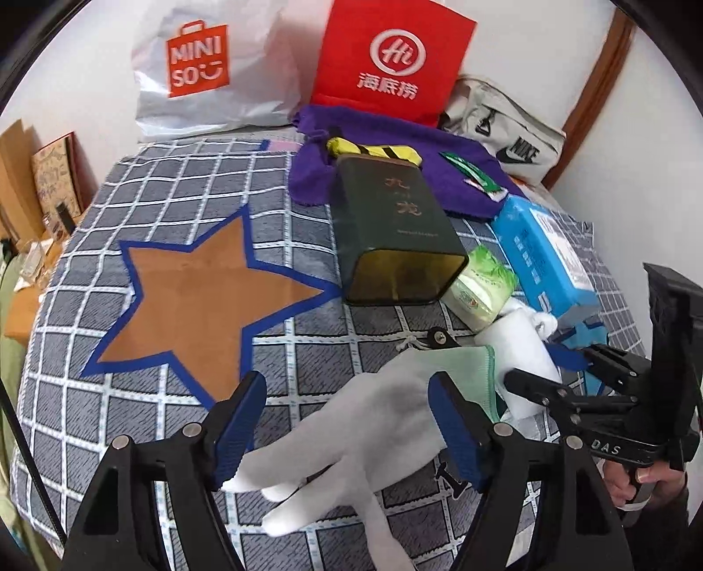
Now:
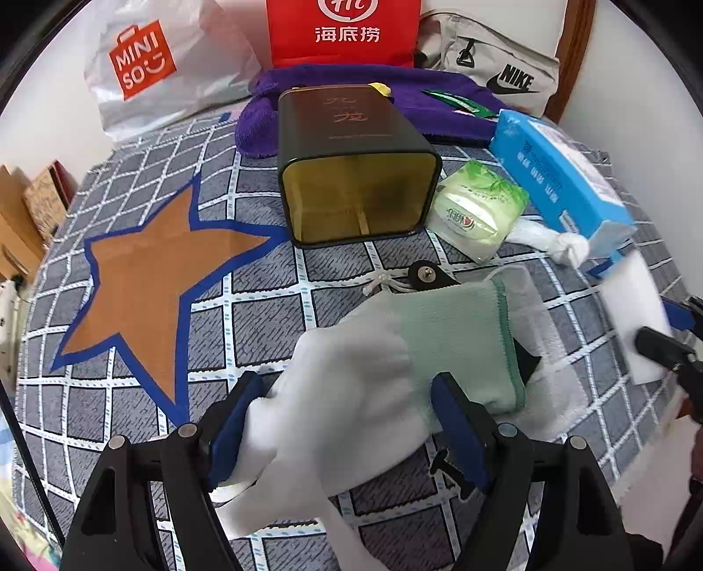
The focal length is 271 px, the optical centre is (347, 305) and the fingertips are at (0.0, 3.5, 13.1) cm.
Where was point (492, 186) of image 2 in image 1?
[493, 270]
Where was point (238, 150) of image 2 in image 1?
[287, 193]
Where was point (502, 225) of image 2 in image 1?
[497, 307]
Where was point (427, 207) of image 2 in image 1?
[446, 287]
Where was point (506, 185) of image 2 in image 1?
[503, 270]
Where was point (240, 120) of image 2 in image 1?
[291, 163]
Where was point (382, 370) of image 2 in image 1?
[409, 404]
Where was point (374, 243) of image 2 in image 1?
[402, 307]
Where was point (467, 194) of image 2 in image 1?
[475, 278]
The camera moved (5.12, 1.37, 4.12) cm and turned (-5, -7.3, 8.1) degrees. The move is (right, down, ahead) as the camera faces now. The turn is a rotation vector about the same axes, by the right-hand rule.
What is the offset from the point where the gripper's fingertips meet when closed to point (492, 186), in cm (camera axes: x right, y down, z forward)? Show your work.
Same point in image 1: (493, 270)
Lens distortion: too large to triangulate
Estimated depth ≈ 15.5 cm
Right of the camera ≈ 10.1 cm
Down from the camera ≈ -8.3 cm
Offset = (right, down, depth) - fingertips = (10.1, -8.3, 15.5) - (0.0, 3.5, 13.1) = (10.1, -11.8, 2.4) cm
Between the fingers? no
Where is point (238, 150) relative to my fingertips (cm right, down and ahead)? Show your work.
Same point in image 1: (287, 193)
Lens distortion: too large to triangulate
Estimated depth ≈ 19.2 cm
Right of the camera ≈ -9.4 cm
Down from the camera ≈ -13.4 cm
Offset = (right, down, depth) - fingertips = (-9.4, -13.4, 19.2) - (0.0, 3.5, 13.1) = (-9.4, -16.9, 6.1) cm
Between the fingers? no
